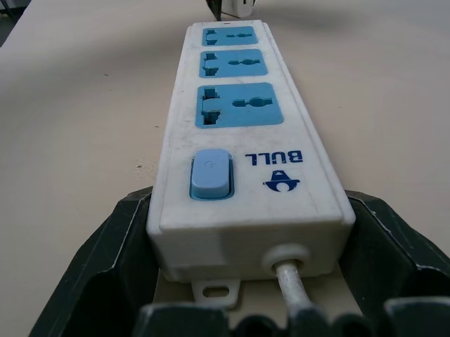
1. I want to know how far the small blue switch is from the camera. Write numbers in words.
eight centimetres
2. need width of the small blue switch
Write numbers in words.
one centimetre
